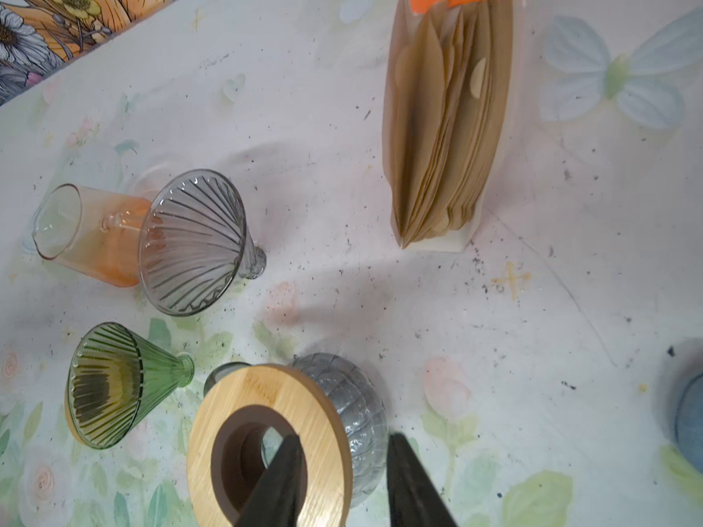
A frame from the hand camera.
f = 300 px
Measured from the camera, point (453, 254) is 24.7 cm away.
The range from the camera to point (518, 138) is 24.7 cm.
For point (265, 380) versus point (547, 144), the deeper object is point (547, 144).
Between point (9, 343) and point (457, 509), the greater distance from the camera belongs to point (9, 343).
Along the camera's viewing axis, point (387, 93) is 17.8 cm out.
